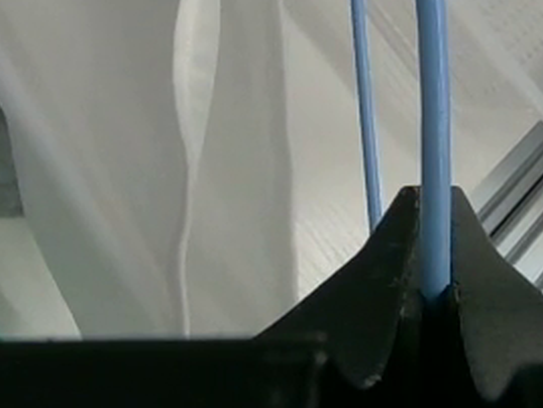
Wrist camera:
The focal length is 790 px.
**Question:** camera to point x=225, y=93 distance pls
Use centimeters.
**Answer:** Maybe 26.6 cm.

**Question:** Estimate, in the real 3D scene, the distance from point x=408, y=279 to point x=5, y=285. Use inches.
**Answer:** Just about 15.5 in.

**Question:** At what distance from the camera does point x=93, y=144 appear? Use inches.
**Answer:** That's 11.1 in.

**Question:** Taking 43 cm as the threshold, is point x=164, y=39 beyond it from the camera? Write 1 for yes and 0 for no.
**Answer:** 0

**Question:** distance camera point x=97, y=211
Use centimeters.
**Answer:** It's 27.3 cm away.

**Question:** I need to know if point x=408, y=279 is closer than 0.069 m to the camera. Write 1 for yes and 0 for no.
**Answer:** 0

